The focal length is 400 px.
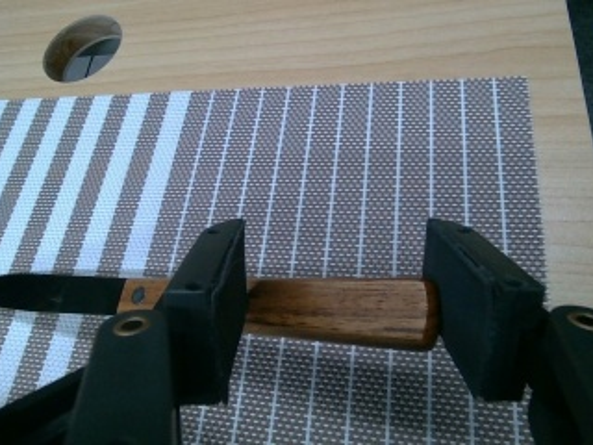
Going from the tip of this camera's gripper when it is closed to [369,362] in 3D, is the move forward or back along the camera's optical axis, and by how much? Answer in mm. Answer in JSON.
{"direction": "forward", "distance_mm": 25}

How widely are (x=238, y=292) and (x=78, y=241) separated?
0.410ft

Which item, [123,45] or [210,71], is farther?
[123,45]

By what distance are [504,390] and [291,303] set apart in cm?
4.9

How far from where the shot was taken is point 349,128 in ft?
0.574

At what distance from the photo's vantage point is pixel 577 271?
0.134 meters

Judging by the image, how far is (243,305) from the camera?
96mm

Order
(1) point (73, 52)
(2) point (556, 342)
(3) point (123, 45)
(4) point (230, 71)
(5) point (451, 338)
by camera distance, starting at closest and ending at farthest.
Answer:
(2) point (556, 342) → (5) point (451, 338) → (4) point (230, 71) → (3) point (123, 45) → (1) point (73, 52)

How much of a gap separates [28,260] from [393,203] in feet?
0.537

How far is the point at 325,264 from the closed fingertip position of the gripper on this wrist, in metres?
0.043

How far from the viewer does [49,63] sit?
240mm

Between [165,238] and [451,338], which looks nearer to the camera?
[451,338]

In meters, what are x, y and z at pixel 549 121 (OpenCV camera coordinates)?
(0.100, -0.040, 0.157)

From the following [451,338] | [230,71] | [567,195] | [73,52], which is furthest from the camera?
[73,52]

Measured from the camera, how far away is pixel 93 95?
0.216m

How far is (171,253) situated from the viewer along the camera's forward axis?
0.170m

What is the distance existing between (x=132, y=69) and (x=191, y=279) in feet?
0.603

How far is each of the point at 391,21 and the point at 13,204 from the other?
205 millimetres

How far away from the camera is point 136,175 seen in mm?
189

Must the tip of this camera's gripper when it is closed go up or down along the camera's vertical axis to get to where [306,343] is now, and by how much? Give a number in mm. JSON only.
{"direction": "down", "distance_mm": 37}

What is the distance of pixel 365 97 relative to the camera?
0.179 meters

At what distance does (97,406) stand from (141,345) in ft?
0.039

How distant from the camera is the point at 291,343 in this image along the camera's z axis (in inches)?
5.71

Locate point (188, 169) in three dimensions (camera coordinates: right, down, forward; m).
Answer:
(-0.049, -0.024, 0.184)

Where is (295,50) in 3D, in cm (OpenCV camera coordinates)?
(0.0, -8.4, 19.8)

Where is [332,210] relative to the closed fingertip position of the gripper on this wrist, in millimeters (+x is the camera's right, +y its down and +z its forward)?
(4, -11, 50)
